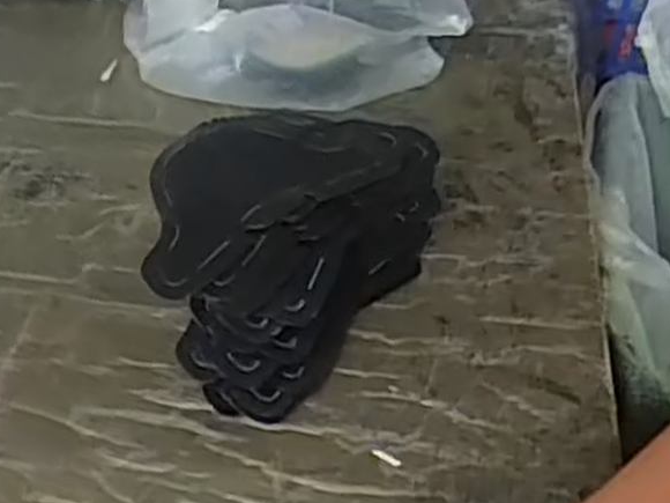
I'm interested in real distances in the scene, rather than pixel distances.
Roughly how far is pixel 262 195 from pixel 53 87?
27.1 centimetres

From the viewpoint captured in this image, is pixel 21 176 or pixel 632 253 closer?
pixel 21 176

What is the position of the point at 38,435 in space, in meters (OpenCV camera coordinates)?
(-0.145, 0.090, 0.438)

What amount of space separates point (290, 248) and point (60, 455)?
14.8 centimetres

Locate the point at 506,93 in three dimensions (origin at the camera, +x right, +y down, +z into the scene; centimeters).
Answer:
(11.7, -10.9, 62.5)

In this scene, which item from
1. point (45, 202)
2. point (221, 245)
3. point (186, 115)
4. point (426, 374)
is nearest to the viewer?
point (221, 245)

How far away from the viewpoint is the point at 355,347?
479 millimetres

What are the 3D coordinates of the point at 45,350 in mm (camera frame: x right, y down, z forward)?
(-153, 53, 470)

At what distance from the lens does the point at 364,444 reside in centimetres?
43.9

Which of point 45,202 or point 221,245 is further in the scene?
point 45,202

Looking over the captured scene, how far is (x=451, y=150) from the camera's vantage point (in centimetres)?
58.3

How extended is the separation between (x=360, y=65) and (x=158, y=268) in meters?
0.264

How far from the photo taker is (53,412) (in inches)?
17.61

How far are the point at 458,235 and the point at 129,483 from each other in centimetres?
23.1

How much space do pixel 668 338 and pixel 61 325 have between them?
537 millimetres

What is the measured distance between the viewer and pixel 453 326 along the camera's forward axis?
1.596 ft

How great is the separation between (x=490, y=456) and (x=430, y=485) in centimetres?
3.2

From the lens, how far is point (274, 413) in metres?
0.436

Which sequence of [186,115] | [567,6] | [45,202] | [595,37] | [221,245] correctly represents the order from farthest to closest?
[595,37] → [567,6] → [186,115] → [45,202] → [221,245]

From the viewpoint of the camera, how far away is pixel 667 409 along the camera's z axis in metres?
0.575

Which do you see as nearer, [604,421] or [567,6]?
[604,421]

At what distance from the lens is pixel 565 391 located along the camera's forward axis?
1.507ft

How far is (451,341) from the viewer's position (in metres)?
0.480
